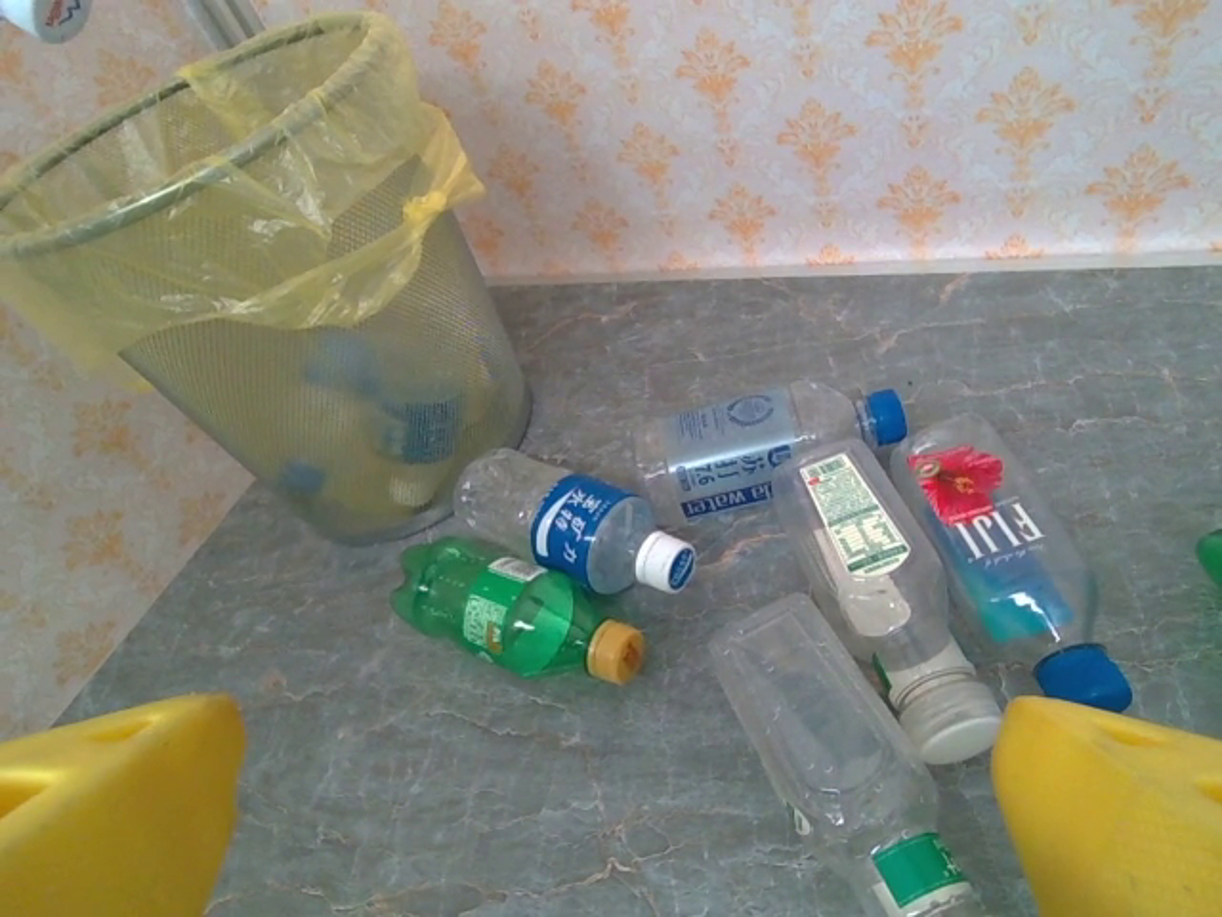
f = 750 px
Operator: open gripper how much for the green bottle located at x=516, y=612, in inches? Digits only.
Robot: 2.2
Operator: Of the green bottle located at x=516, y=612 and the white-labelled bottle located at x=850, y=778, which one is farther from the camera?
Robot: green bottle
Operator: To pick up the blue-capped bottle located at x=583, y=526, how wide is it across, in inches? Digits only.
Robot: 2.2
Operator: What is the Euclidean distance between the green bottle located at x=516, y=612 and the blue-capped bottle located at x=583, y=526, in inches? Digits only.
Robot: 2.4
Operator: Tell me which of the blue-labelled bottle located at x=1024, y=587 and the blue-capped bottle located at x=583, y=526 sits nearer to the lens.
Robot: blue-labelled bottle
